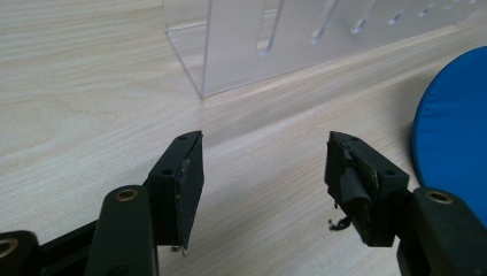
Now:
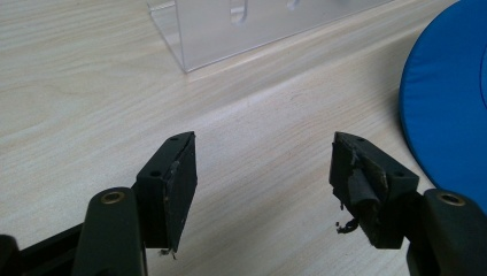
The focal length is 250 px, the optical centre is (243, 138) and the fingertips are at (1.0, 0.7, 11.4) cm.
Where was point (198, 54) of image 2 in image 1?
[218, 79]
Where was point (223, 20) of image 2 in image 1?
[247, 49]
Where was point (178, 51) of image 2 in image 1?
[196, 74]
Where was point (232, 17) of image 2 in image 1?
[257, 49]
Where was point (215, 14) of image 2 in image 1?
[242, 44]
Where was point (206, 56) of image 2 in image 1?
[225, 83]
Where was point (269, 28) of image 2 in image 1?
[288, 59]
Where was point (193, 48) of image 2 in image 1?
[215, 72]
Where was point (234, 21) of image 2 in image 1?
[258, 52]
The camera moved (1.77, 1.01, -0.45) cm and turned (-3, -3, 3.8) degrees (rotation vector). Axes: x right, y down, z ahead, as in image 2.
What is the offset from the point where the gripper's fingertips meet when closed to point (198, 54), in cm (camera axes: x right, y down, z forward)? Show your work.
Same point in image 1: (218, 79)
Lens distortion: small
Without the rotation = (218, 79) rotated by (3, 3, -3.8) degrees = (227, 67)
Shift in x = 227 - 198 = 29 px
Pixels from centre = 227 - 243 = -16 px
Depth = (focal length * move right - pixels from centre * move ahead) / shift = (250 * 1.77 - (-16) * (-0.45)) / 29 = (442.5 - 7.2) / 29 = 435.3 / 29 = 15.0 cm
Right of the camera = (x - centre x) * depth / focal length = (198 - 243) * 15.0 / 250 = -2.7 cm
Down from the camera = (y - centre y) * depth / focal length = (54 - 138) * 15.0 / 250 = -5.0 cm
Offset = (right, down, depth) - fingertips = (-2.7, -5.0, 15.0) - (1.0, 0.7, 11.4) = (-3.7, -5.7, 3.6) cm
Would closing now pinch that exact spot? no
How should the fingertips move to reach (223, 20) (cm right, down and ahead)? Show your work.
Same point in image 1: (247, 49)
Lens distortion: small
Without the rotation = (247, 49) rotated by (3, 3, -3.8) degrees = (254, 33)
Shift in x = 254 - 223 = 31 px
Pixels from centre = 254 - 243 = 11 px
Depth = (focal length * move right - pixels from centre * move ahead) / shift = (250 * 1.77 - 11 * (-0.45)) / 31 = (442.5 - (-4.95)) / 31 = 447.45 / 31 = 14.4 cm
Right of the camera = (x - centre x) * depth / focal length = (223 - 243) * 14.4 / 250 = -1.2 cm
Down from the camera = (y - centre y) * depth / focal length = (20 - 138) * 14.4 / 250 = -6.8 cm
Offset = (right, down, depth) - fingertips = (-1.2, -6.8, 14.4) - (1.0, 0.7, 11.4) = (-2.2, -7.5, 3.0) cm
Would closing now pinch that exact spot? no
